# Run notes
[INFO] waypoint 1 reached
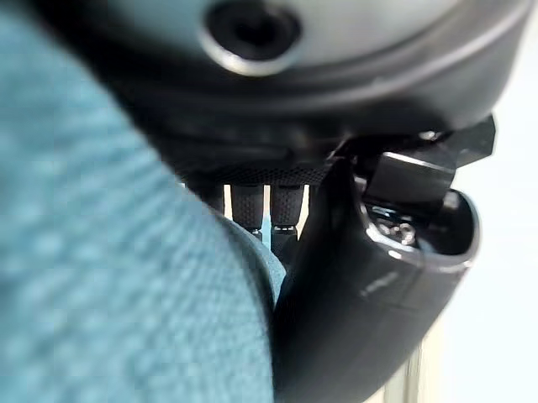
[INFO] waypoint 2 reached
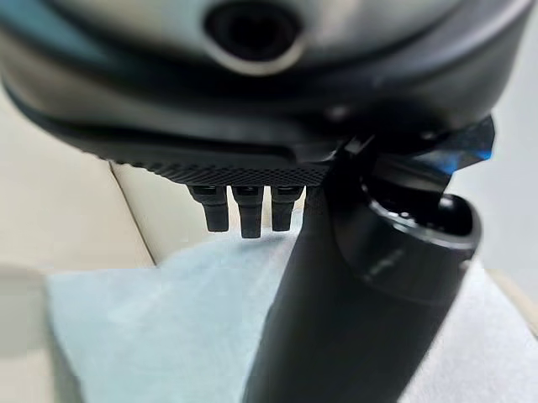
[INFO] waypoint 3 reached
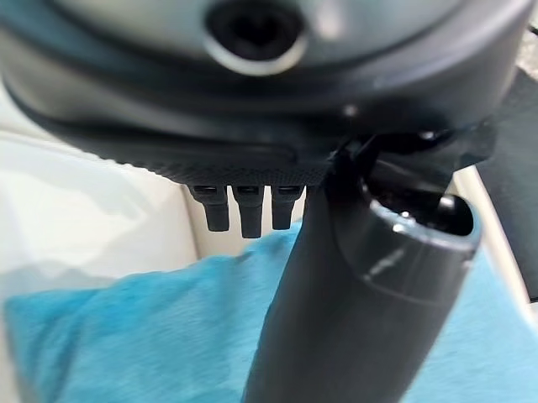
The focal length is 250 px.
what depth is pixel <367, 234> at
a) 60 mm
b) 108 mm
a
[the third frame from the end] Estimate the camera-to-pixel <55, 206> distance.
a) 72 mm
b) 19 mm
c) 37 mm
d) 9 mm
c
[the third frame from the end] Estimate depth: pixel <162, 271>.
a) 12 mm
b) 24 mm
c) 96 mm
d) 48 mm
d
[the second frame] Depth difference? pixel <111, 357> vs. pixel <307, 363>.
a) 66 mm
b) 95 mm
b
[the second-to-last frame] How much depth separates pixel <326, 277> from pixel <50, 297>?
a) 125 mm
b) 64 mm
a
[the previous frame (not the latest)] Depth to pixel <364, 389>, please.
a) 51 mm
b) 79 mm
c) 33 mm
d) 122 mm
b
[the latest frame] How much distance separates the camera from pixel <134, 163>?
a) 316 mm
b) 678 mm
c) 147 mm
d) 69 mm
d
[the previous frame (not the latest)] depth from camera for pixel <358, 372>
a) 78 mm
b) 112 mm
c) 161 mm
a
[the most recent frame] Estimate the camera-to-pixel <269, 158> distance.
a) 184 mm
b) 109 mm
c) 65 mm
c
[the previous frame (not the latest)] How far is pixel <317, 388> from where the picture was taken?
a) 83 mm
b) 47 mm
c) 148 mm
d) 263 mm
a
